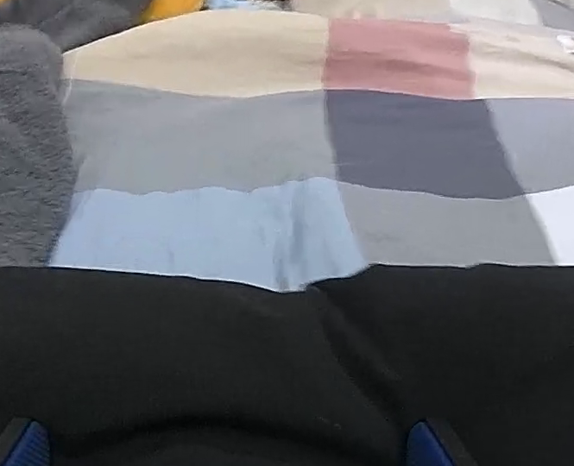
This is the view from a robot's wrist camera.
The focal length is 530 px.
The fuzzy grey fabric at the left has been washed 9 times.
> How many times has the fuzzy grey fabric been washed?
9 times
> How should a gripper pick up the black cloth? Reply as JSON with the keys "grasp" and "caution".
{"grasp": "pinch a raised fold of the black cloth and lift slowly", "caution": "avoid catching the fabric underneath"}
> Need depth of the checked bed cover near x=402, y=145 from the camera. (in cm) Round it. Return JSON.
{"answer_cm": 48}
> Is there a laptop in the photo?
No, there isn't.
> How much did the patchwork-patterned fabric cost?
The photo can't show that.
